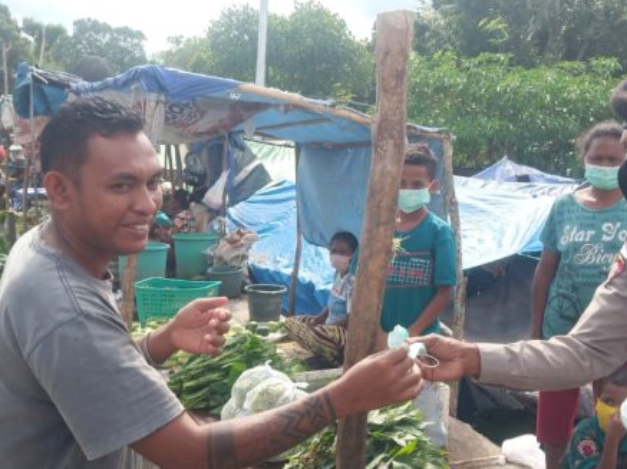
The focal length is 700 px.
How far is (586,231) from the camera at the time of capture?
13.5ft

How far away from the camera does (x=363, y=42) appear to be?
35604 millimetres

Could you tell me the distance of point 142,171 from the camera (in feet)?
6.19

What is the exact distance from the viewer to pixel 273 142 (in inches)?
399

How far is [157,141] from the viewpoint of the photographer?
21.3ft

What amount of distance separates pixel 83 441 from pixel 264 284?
306 inches

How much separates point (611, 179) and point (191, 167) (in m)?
9.06

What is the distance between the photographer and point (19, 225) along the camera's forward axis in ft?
43.0

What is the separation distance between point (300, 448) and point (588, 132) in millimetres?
2739

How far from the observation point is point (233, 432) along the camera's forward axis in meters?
1.71

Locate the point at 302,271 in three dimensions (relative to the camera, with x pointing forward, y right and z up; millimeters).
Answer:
(9186, -142, -489)

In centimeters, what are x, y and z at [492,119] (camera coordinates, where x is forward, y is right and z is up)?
(1534, 399, 255)

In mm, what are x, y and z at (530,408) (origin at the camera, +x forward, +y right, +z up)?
(7393, 2340, -1873)

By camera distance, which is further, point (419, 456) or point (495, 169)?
point (495, 169)

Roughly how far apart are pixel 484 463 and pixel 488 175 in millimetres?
8172

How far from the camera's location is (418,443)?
3116 millimetres

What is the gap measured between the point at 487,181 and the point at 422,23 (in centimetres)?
1680

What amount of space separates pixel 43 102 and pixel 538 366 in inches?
344

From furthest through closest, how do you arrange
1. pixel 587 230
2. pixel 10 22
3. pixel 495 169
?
pixel 10 22
pixel 495 169
pixel 587 230

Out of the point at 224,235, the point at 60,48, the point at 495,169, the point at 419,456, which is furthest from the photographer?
the point at 60,48

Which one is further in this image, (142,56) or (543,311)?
(142,56)

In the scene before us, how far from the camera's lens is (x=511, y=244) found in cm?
816

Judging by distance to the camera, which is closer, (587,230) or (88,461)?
(88,461)
